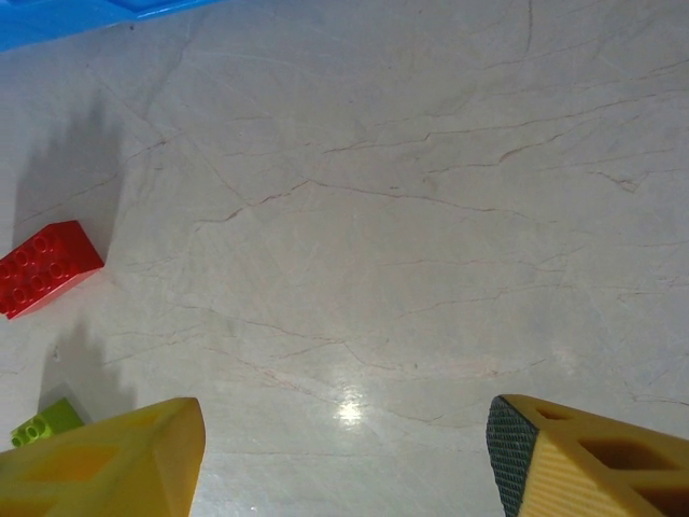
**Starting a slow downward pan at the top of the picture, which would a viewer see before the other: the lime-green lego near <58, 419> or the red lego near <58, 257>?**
the red lego

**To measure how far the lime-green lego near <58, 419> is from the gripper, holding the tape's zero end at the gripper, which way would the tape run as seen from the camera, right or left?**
left

